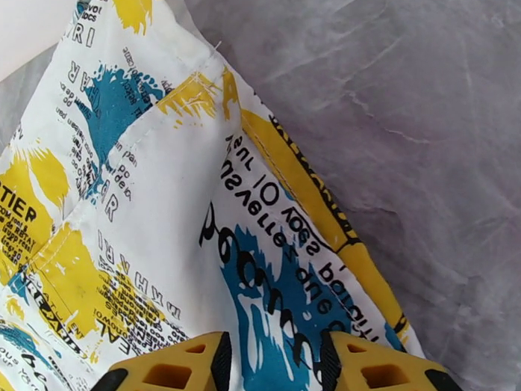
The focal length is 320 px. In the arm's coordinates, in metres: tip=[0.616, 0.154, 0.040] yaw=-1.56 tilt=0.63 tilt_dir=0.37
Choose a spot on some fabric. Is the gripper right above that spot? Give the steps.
Fabric: at (150, 213)
Spot straight below the gripper: (289, 332)
Gap right in the picture ~ -0.040 m
Gap up in the picture ~ 0.041 m
Picture right, in the arm's axes = (cos(yaw), sin(yaw)) = (cos(-1.56), sin(-1.56)) = (0.011, -1.000)
Picture up, in the arm's axes = (-sin(yaw), cos(yaw)) = (1.000, 0.011)
Move = gap right * picture right + gap up * picture up = -0.040 * (0.011, -1.000) + 0.041 * (1.000, 0.011) = (0.041, 0.040) m
Goal = tip + move = (0.616, 0.154) + (0.041, 0.040) = (0.657, 0.194) m
Distance to move = sqrt(0.041**2 + 0.040**2) = 0.057 m
Lined up (within 0.02 m)? 0.057 >= 0.02, so no
